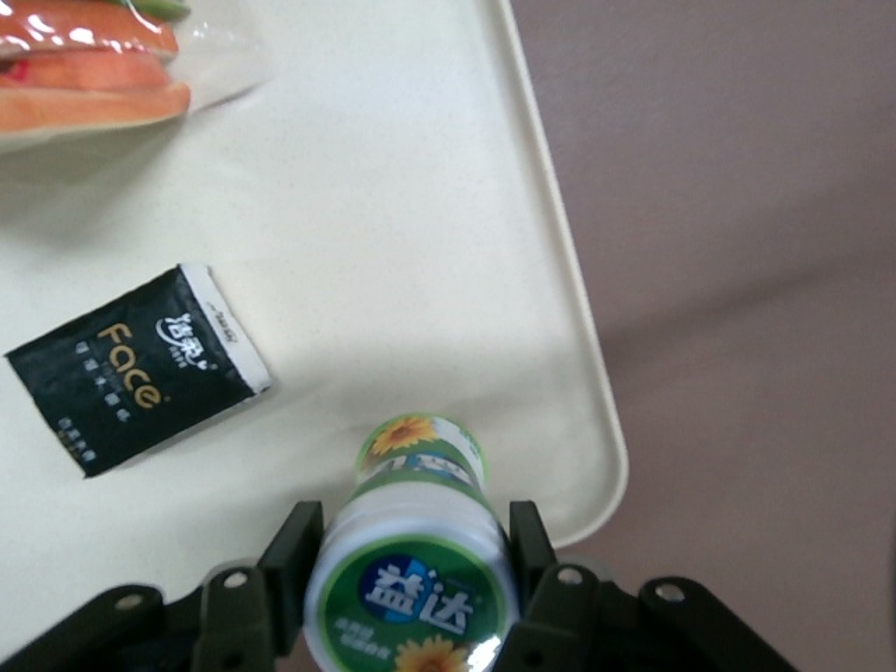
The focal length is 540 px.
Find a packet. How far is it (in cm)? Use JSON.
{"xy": [137, 368], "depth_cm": 18.9}
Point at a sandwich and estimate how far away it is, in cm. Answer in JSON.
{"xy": [100, 70], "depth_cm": 16.2}
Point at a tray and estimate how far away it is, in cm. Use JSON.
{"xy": [420, 210], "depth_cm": 21.1}
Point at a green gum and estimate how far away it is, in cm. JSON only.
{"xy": [410, 562], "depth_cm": 12.8}
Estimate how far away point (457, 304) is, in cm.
21.7
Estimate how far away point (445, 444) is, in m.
0.188
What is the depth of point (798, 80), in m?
0.209
